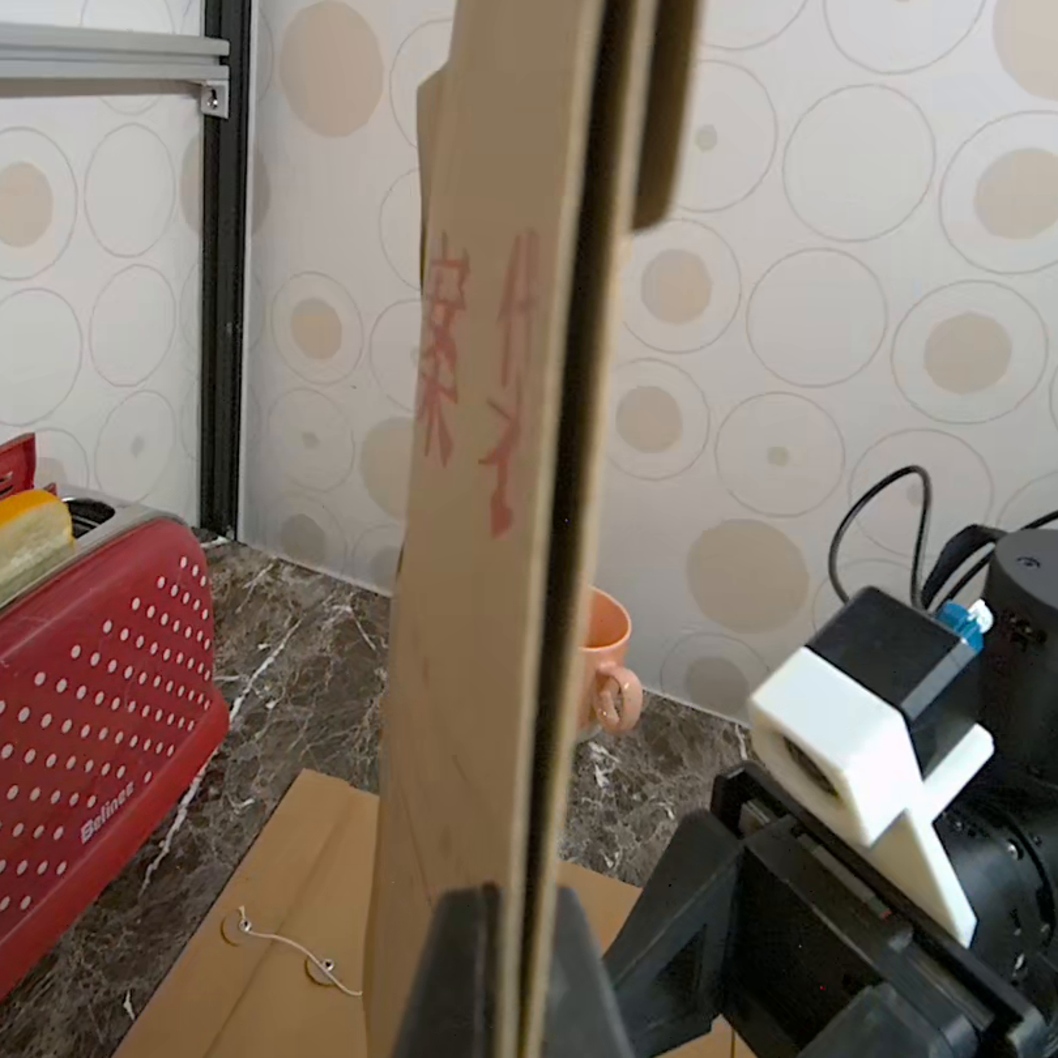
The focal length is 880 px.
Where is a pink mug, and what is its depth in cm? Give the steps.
Pixel: (614, 694)
Opposite edges: (610, 733), (613, 598)
Span in pixels = sqrt((613 - 610)^2 + (733 - 598)^2) = 135 px
True span: about 9.9 cm
Distance = focal length * true span / span in pixels = 880 * 9.9 / 135 = 64.5 cm
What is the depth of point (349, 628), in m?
0.785
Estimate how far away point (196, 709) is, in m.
0.593
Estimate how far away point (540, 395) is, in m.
0.073
